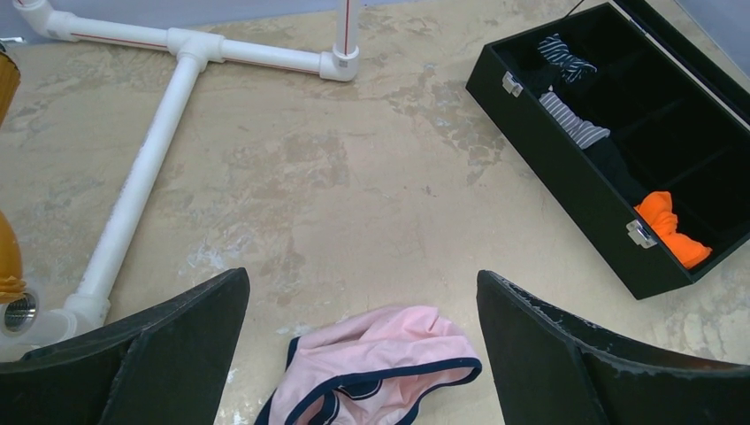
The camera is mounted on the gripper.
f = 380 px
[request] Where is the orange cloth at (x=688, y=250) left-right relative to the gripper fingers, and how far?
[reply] Right 34.3 centimetres
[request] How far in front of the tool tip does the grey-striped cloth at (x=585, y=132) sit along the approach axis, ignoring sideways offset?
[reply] Approx. 30.3 centimetres
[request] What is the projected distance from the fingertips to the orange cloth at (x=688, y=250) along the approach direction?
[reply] Approx. 16.5 centimetres
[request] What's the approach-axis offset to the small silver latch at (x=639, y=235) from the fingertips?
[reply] Approx. 16.9 centimetres
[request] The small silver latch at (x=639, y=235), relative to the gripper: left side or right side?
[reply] Right
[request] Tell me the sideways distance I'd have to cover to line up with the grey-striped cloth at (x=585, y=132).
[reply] Right 25.7 centimetres
